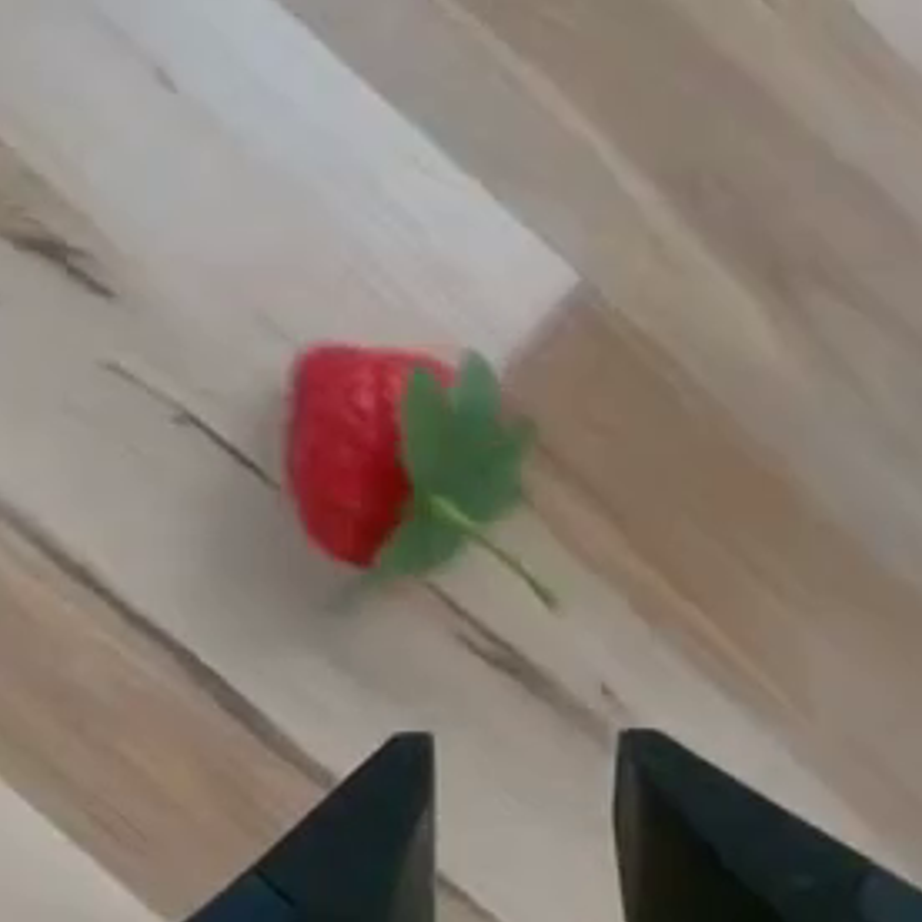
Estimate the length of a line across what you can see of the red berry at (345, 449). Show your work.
Real span: about 3.1 cm
Edge pixels: (313, 539), (383, 348)
Apparent span = sqrt((383 - 313)^2 + (539 - 348)^2) = 203 px
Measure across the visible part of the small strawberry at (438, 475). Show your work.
Real span: about 3.6 cm
Edge pixels: (289, 464), (519, 481)
Apparent span = sqrt((519 - 289)^2 + (481 - 464)^2) = 231 px
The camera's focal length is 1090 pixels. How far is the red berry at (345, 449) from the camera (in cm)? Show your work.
Depth = focal length * real span / apparent span = 1090 * 3.1 / 203 = 16.6 cm
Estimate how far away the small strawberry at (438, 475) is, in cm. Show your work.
Depth = focal length * real span / apparent span = 1090 * 3.6 / 231 = 17.0 cm
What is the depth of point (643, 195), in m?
0.161
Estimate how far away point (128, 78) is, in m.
0.169
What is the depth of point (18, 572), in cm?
19.0
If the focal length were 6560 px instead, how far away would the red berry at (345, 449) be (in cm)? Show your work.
Depth = focal length * real span / apparent span = 6560 * 3.1 / 203 = 100.2 cm
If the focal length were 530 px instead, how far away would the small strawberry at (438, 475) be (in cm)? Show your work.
Depth = focal length * real span / apparent span = 530 * 3.6 / 231 = 8.3 cm
